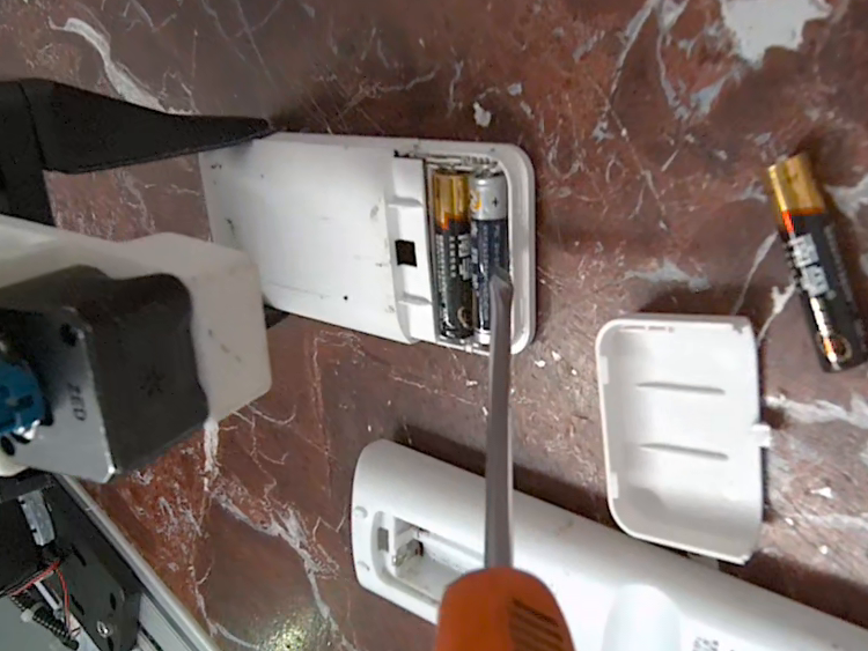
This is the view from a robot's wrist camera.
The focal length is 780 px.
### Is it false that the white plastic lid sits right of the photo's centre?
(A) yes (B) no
(B)

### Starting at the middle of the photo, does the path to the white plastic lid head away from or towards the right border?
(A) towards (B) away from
(A)

